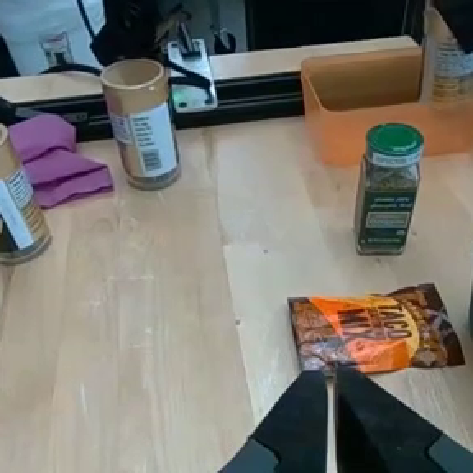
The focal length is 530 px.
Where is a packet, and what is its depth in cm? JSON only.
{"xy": [380, 334], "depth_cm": 39.7}
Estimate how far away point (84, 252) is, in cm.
48.6
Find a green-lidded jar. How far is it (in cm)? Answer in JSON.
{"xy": [388, 191], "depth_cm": 42.2}
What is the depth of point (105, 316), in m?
0.433
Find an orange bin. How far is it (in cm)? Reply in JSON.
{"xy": [358, 84], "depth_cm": 63.1}
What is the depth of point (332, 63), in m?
0.608
